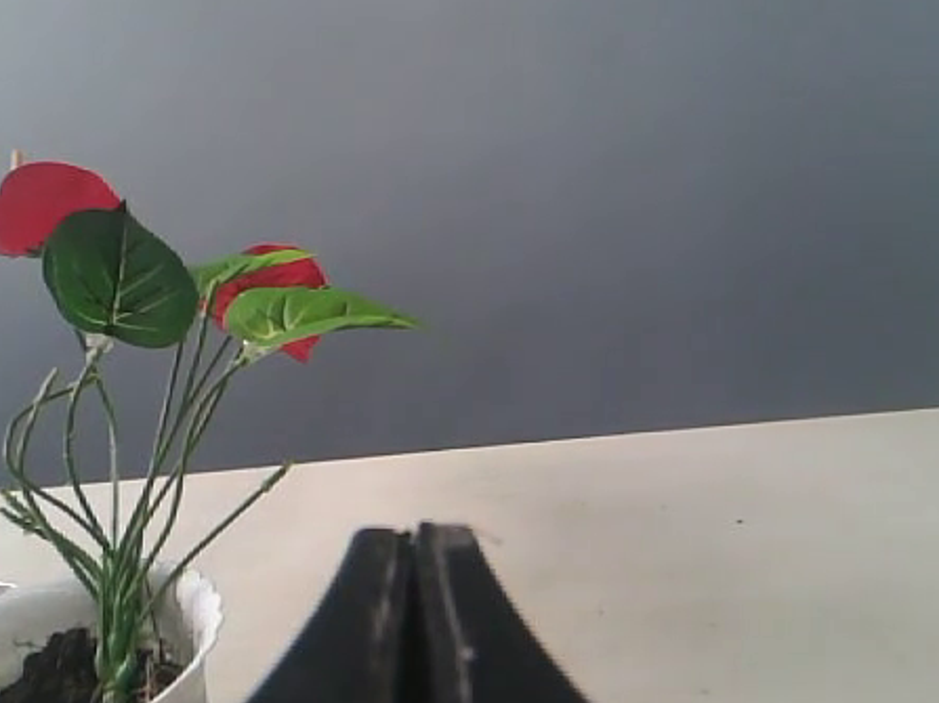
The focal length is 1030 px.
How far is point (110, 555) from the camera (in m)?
0.438
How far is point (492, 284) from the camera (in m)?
0.987
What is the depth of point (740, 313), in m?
0.980
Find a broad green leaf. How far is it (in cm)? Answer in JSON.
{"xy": [116, 282], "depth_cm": 41.6}
